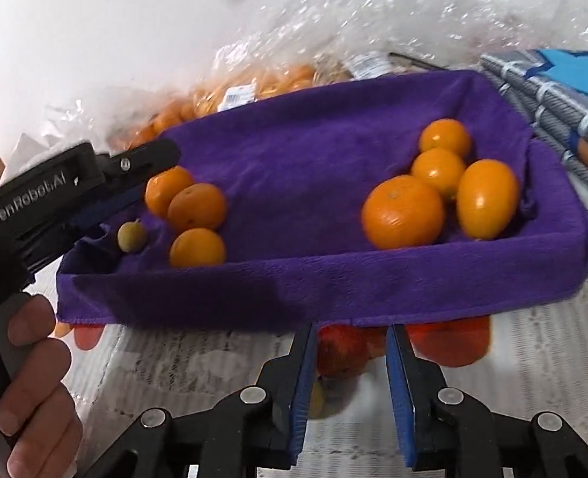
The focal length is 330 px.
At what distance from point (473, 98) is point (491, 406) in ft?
0.714

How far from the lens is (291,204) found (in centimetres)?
21.8

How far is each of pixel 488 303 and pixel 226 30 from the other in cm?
45.9

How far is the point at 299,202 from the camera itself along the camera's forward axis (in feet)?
0.709

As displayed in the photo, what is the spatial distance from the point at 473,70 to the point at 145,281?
287 millimetres

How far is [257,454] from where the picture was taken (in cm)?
6.6

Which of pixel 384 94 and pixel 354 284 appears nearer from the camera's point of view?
pixel 354 284

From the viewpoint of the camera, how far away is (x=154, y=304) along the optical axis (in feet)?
0.558

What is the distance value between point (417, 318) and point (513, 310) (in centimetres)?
4.6

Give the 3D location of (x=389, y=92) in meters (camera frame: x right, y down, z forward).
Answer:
(0.078, -0.127, 0.255)

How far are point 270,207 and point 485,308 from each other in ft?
0.492

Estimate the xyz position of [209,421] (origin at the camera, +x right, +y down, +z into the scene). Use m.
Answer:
(-0.022, 0.043, 0.069)

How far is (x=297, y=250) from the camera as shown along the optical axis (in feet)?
0.612

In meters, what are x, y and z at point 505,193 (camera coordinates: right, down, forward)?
(0.097, -0.022, 0.130)

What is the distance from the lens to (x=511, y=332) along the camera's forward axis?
0.115 metres

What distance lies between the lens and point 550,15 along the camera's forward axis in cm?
24.6

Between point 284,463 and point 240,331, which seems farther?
point 240,331

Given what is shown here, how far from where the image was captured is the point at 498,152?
6.48 inches

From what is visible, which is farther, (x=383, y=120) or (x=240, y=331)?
(x=383, y=120)

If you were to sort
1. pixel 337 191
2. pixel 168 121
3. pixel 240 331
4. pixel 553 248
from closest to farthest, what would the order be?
pixel 553 248 → pixel 240 331 → pixel 337 191 → pixel 168 121

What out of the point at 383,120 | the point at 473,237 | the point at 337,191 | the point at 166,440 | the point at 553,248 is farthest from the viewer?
the point at 383,120

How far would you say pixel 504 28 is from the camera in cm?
26.1

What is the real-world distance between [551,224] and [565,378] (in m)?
0.070
